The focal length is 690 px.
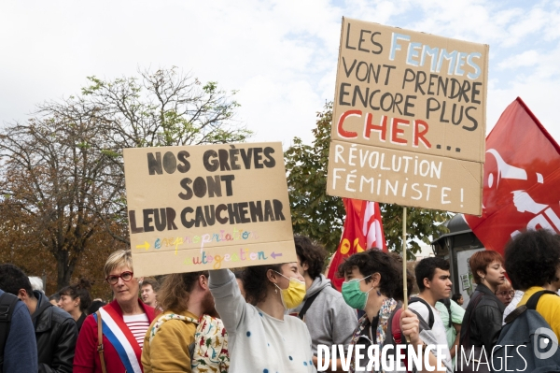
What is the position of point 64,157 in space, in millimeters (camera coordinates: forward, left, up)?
(26156, 8193, 1102)

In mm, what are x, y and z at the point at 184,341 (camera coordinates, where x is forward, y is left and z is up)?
(3854, 537, -869)

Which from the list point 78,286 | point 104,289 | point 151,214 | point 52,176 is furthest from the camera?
point 104,289

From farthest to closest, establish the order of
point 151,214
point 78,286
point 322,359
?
point 78,286 > point 322,359 > point 151,214

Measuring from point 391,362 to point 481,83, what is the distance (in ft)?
5.66

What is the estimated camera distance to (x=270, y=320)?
3.69m

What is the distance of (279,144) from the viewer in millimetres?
3758

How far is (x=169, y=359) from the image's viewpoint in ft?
12.4

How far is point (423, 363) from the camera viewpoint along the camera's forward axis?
3.76 metres

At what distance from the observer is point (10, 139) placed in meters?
26.5

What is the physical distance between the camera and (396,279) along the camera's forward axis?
469cm

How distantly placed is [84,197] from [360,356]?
23.0m

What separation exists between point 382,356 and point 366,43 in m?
1.86

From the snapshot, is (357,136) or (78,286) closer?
(357,136)

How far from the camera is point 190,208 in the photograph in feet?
11.7

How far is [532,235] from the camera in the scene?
4098mm

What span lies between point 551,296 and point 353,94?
1539mm

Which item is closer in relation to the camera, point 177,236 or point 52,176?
point 177,236

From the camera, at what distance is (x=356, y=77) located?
12.8ft

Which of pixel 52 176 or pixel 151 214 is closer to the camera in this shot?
pixel 151 214

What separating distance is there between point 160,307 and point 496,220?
9.69ft

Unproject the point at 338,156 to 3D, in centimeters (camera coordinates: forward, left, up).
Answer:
(380, -32, 17)

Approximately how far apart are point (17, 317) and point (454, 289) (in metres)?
14.9
